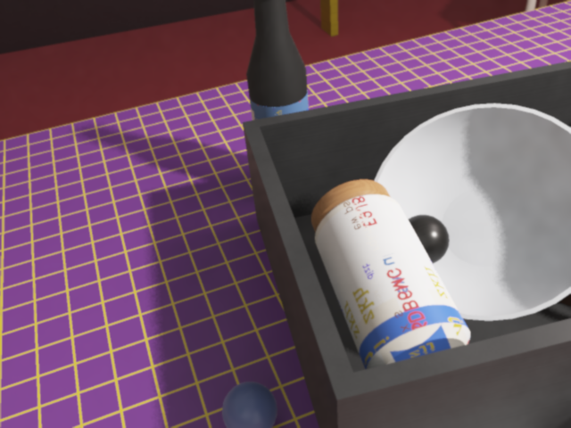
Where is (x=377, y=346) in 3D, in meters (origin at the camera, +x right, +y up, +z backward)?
(0.052, -0.075, -0.318)

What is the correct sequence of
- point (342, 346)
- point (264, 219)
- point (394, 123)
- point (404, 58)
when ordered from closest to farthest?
point (342, 346)
point (264, 219)
point (394, 123)
point (404, 58)

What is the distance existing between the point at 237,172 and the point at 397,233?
0.342 meters

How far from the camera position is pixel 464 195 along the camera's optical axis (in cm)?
46.4

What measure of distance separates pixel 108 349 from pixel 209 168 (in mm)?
270

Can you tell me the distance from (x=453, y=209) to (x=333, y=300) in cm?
13.2

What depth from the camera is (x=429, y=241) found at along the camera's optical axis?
416mm

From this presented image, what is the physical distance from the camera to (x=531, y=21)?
0.935m

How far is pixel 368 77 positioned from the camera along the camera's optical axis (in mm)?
829

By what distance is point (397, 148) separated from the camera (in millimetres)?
449

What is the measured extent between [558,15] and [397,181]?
0.681 m

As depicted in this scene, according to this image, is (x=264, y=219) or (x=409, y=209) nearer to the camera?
(x=409, y=209)

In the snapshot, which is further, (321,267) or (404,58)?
(404,58)

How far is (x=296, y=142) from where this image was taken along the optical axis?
1.751ft

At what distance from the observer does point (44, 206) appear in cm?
64.8

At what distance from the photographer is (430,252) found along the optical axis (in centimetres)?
41.8

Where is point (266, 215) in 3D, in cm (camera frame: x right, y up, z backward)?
(-1.6, -0.1, -47.8)
